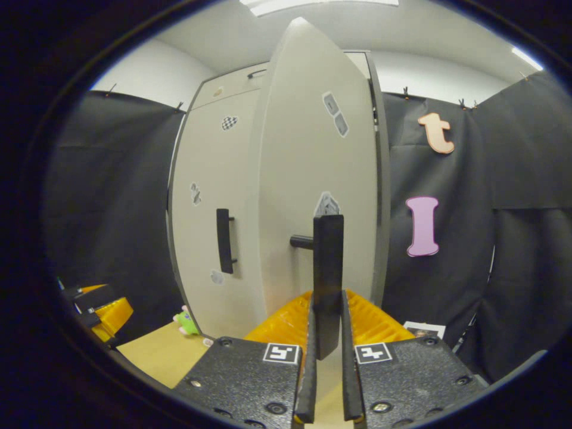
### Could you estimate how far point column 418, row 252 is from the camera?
Its depth is about 700 mm.

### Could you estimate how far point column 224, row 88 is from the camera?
Its depth is about 406 mm.

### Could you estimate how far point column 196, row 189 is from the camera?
Its depth is about 420 mm.

